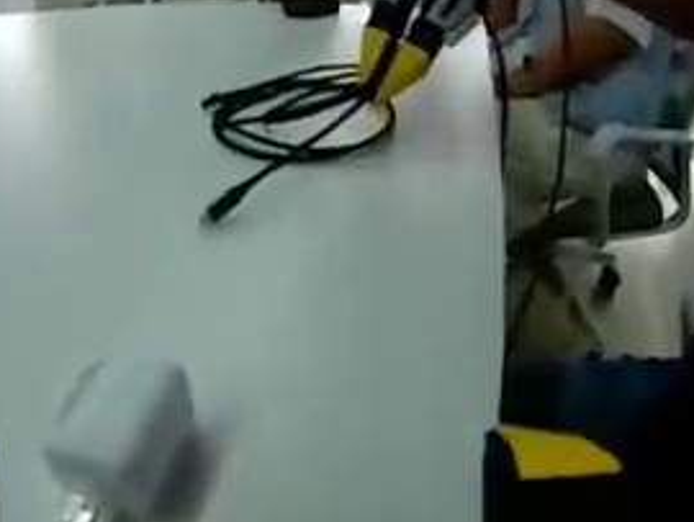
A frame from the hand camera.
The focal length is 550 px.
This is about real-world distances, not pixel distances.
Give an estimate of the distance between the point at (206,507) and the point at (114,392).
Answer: Approximately 5.2 cm
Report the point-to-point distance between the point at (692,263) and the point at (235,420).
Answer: Approximately 176.6 cm
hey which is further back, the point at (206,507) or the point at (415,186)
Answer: The point at (415,186)
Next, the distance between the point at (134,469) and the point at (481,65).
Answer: Approximately 51.6 cm
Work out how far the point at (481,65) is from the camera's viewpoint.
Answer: Approximately 53.5 cm
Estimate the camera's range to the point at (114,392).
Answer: Approximately 15.6 cm
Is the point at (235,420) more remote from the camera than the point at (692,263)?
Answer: No
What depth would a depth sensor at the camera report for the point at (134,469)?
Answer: Approximately 14.1 cm
